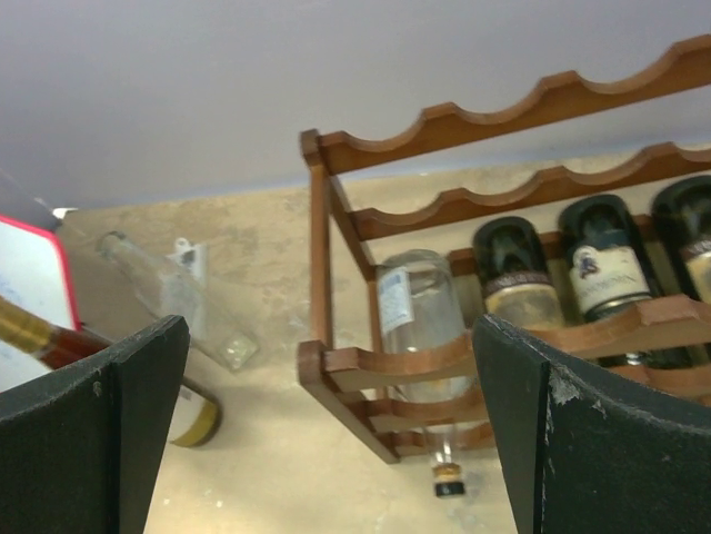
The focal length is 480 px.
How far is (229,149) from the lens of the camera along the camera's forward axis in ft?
2.396

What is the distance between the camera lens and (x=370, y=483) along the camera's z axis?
510 mm

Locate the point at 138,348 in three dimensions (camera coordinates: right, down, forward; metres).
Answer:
(-0.051, 0.019, 0.111)

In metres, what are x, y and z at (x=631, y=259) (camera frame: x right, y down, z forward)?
(0.266, -0.007, 0.475)

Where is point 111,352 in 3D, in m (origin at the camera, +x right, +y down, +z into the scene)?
(-0.056, 0.019, 0.107)

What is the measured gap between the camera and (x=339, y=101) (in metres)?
0.632

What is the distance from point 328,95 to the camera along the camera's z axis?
2.056 ft

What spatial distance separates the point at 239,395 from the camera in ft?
1.990

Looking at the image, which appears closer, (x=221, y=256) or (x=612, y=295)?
(x=612, y=295)

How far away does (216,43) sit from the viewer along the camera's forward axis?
1.887 feet

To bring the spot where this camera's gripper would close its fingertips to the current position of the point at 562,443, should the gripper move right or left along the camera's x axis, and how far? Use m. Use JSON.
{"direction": "right", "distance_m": 0.049}

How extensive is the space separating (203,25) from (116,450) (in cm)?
57.2

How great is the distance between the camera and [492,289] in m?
0.510

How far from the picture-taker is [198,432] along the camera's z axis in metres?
0.554

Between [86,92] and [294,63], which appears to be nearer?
[294,63]

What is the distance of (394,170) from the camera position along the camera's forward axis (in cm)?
72.8

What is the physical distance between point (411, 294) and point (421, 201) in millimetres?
215

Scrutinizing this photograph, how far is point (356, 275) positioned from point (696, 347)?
37.9 cm

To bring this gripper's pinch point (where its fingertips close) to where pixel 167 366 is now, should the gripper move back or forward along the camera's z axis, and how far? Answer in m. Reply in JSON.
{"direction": "back", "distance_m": 0.020}

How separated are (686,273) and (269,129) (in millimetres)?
532

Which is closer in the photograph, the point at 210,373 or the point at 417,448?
the point at 417,448

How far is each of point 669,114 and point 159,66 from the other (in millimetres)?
644

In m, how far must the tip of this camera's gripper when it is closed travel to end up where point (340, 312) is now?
0.485

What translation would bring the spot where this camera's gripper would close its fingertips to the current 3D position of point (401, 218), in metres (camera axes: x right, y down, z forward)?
(0.056, -0.069, 0.366)

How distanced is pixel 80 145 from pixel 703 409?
0.871m

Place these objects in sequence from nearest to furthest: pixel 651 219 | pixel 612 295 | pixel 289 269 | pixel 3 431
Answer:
1. pixel 3 431
2. pixel 612 295
3. pixel 651 219
4. pixel 289 269

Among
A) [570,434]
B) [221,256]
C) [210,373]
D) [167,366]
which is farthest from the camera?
[221,256]
